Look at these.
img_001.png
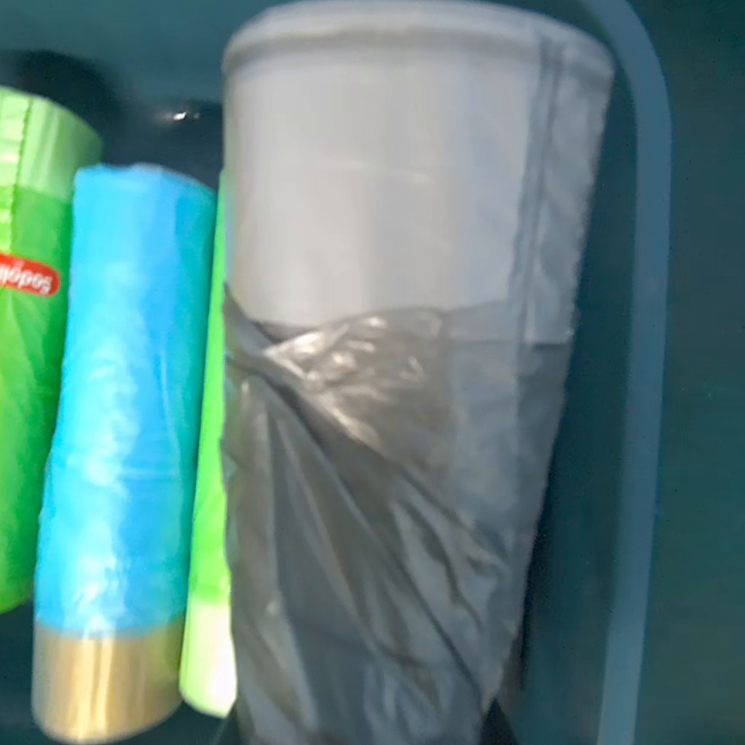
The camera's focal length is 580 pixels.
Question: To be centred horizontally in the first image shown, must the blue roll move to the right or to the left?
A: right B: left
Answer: A

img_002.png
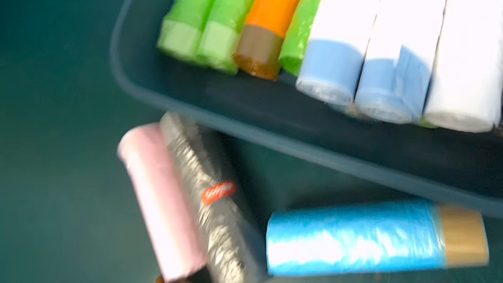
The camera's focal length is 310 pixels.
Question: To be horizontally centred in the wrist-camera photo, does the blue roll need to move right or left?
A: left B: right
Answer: A

